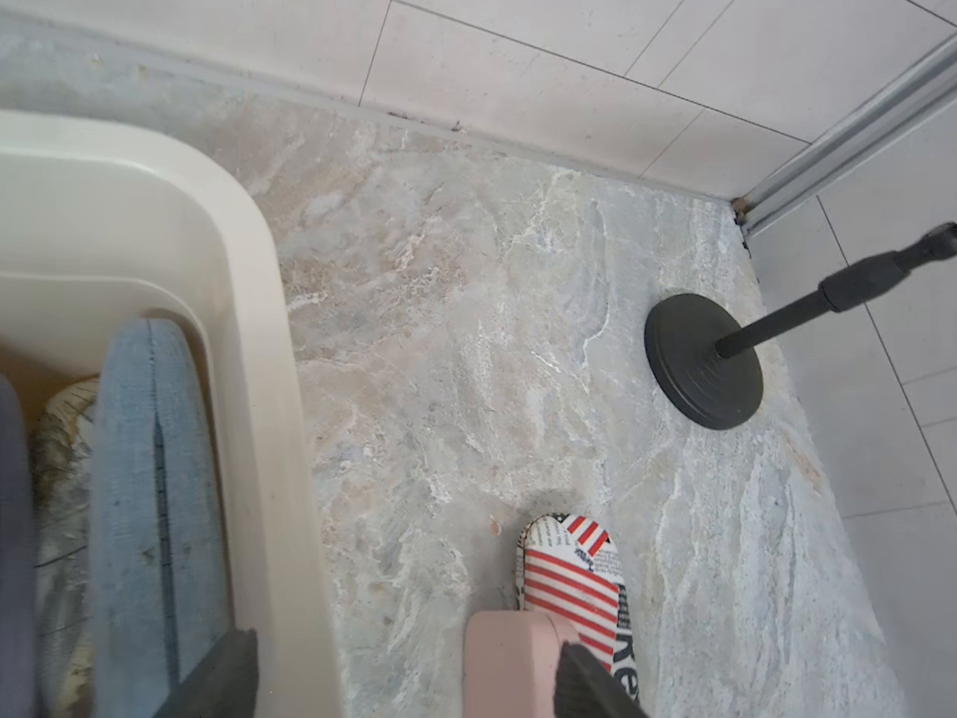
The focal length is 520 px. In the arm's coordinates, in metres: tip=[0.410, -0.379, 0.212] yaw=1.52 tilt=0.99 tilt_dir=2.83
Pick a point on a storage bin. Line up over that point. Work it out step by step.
Storage bin: pixel (12, 226)
Spot straight below the gripper: (262, 636)
Error right in the image ≈ -0.101 m
Error up in the image ≈ 0.098 m
Image right, in the arm's axes = (cos(yaw), sin(yaw)) = (cos(1.52), sin(1.52)) = (0.051, 0.999)
Image up, in the arm's axes = (-sin(yaw), cos(yaw)) = (-0.999, 0.051)
Move = error right * image right + error up * image up = -0.101 * (0.051, 0.999) + 0.098 * (-0.999, 0.051) = (-0.103, -0.096) m
New position = tip + move = (0.410, -0.379) + (-0.103, -0.096) = (0.307, -0.475) m
Length of the move = sqrt((-0.103)^2 + (-0.096)^2) = 0.141 m
Lined up already (within 0.02 m)? 0.141 >= 0.02, so no
